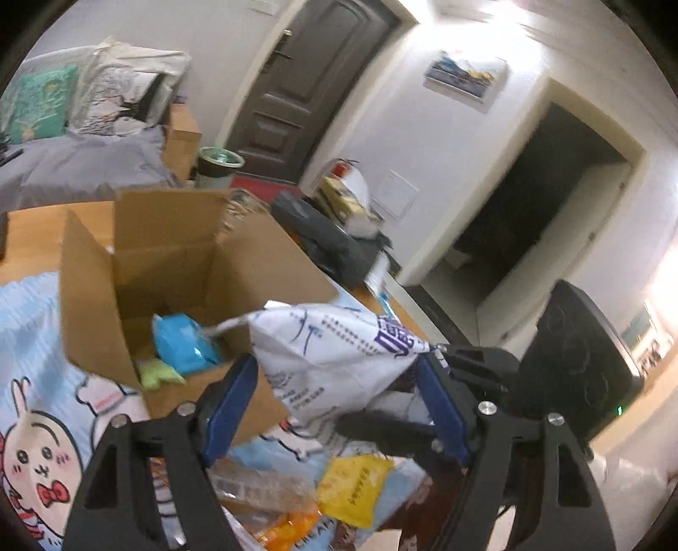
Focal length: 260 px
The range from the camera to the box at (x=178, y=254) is 0.258 m.
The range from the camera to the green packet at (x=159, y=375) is 0.148 m.
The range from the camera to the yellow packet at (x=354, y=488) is 0.230 m.
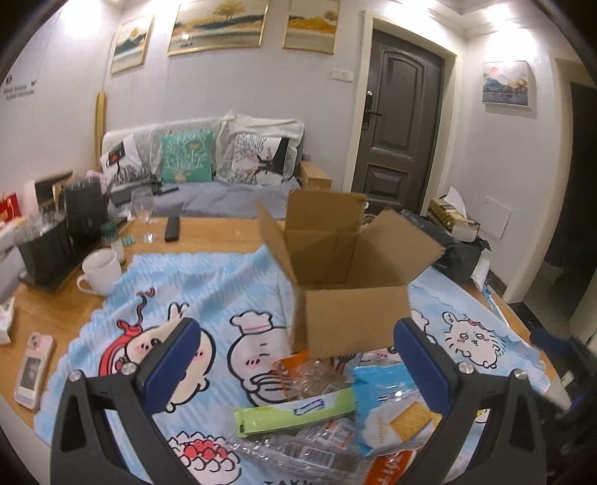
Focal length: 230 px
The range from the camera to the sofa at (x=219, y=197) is 1.200 m.
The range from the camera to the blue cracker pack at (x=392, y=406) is 0.159 m.
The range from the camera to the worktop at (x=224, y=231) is 0.600 m.
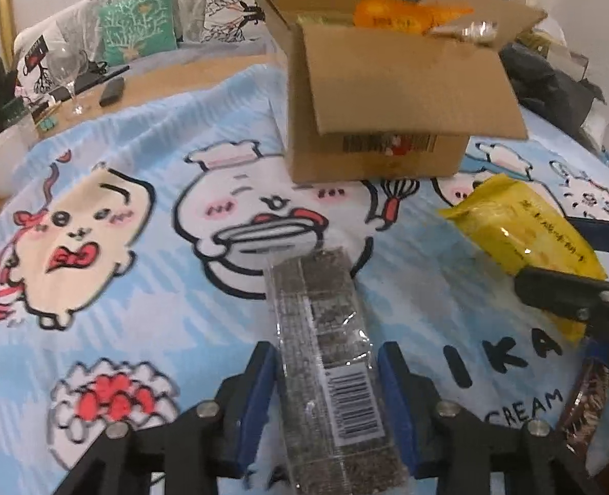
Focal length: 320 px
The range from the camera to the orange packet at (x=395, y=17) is 0.137 m.
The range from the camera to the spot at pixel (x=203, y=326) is 0.148 m.
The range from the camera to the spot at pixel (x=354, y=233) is 0.192 m.
